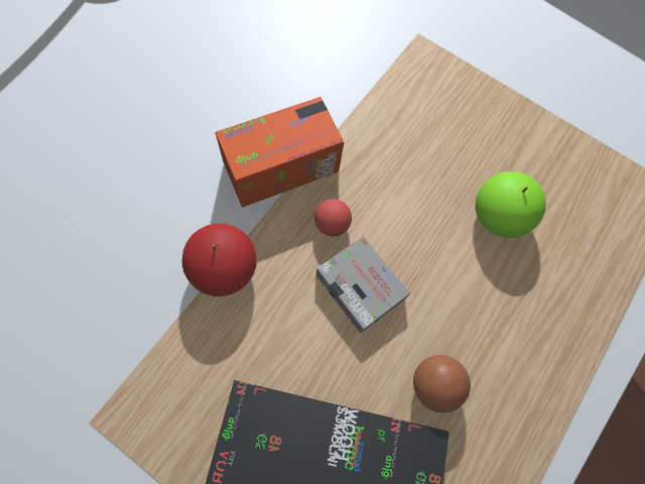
How far is the ball at (333, 217) from me, looking through this camera?
54.1 centimetres.
Where along the depth axis is the box at (280, 150), counting from the camera?
53.3 centimetres.
Which lies at a shorter distance from the camera: point (291, 476) or point (257, 103)?
Point (291, 476).
If I'm looking through this camera, how far away is point (225, 429)?
47.7 centimetres.
Given 30 centimetres, is point (527, 214) nearer the camera than that? Write 1 for yes and 0 for no.
0
Say the depth of point (225, 462).
46.7 centimetres.
How far does point (169, 455) lie from the point of view of this shot?
48.9 centimetres.
